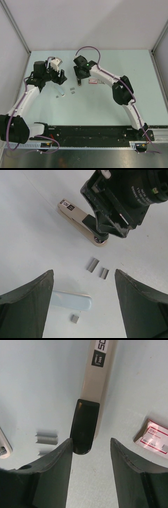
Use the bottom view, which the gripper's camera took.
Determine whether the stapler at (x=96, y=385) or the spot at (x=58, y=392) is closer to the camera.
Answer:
the stapler at (x=96, y=385)
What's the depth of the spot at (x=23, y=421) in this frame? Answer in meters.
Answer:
0.228m
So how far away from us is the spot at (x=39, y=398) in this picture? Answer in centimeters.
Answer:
21.1cm
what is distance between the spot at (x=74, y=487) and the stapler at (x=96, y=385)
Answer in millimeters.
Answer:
193mm
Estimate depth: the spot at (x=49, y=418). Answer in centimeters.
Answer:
21.8cm
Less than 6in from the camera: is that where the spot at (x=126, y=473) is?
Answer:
yes
